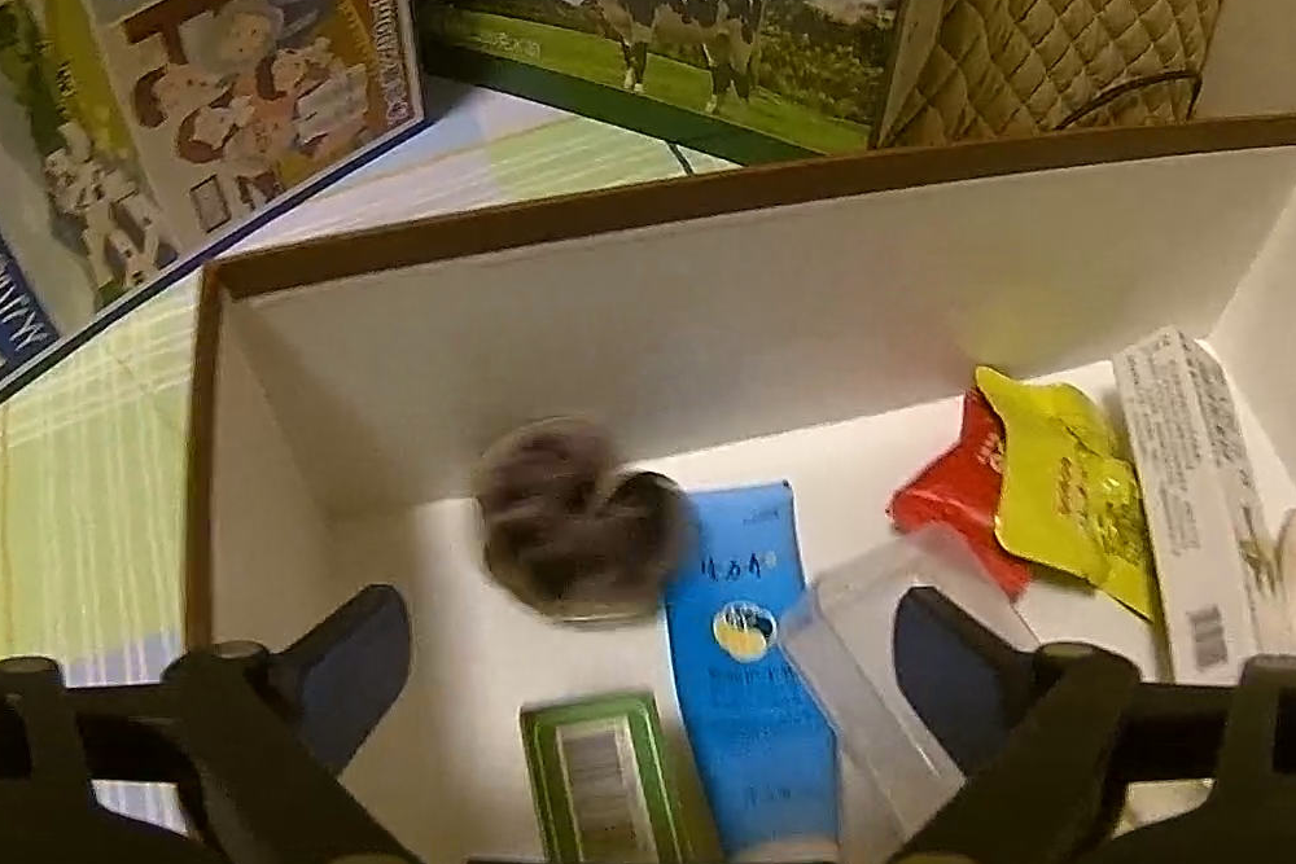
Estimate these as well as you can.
direction to move the dark fuzzy ball to reach the yellow packet at column 1067, row 498, left or right: right
from the camera's view, the yellow packet at column 1067, row 498 is, relative to the blue sachet, on the right.
The dark fuzzy ball, as compared with the red packet at column 944, row 498, is found further to the left in the image.
the on-screen vertical direction for getting the red packet at column 944, row 498 to the blue sachet is down
The green carton at column 607, row 775 is placed, relative to the yellow packet at column 1067, row 498, to the left in this shot.
